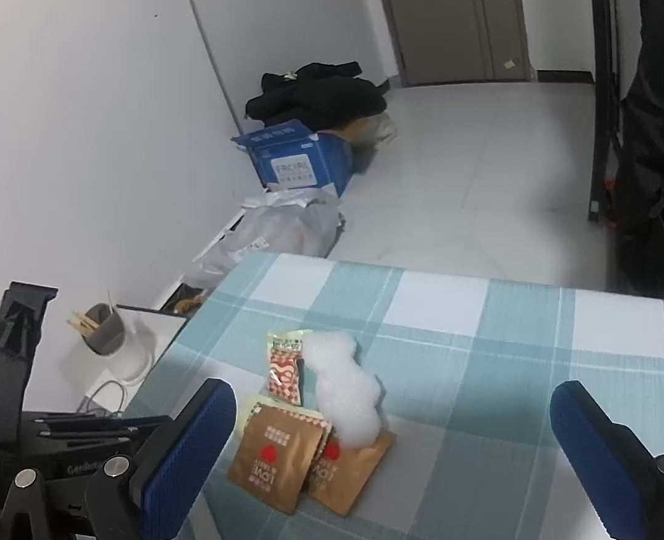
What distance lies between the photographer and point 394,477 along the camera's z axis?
0.203m

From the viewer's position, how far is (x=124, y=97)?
891mm

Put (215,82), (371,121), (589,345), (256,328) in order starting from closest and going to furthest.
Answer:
(589,345)
(256,328)
(215,82)
(371,121)

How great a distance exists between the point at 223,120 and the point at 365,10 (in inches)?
55.91

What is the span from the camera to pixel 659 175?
0.876ft

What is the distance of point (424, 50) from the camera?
2.102 meters

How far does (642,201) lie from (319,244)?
0.852 meters

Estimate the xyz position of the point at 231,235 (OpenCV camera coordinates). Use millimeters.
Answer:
(-311, -103, 1147)

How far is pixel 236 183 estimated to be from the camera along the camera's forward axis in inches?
51.96

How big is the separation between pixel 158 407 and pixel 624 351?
37.7cm

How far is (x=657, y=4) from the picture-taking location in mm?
176

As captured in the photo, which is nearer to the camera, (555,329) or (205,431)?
(205,431)

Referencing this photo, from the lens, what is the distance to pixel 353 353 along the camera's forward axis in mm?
266

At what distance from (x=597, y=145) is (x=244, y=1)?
4.329ft

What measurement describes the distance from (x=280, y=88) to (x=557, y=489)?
127.8cm

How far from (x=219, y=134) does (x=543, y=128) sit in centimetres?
129.5

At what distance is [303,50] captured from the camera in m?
1.544

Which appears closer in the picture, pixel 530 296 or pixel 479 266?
pixel 530 296

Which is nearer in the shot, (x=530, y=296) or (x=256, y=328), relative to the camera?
(x=530, y=296)

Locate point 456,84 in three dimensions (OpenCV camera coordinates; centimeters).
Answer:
(73.9, -116.8, 210.0)

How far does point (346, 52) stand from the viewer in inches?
73.38

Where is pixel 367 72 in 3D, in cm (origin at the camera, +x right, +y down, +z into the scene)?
(17.9, -119.2, 208.6)

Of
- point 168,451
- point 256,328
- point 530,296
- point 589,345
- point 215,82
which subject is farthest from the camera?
point 215,82
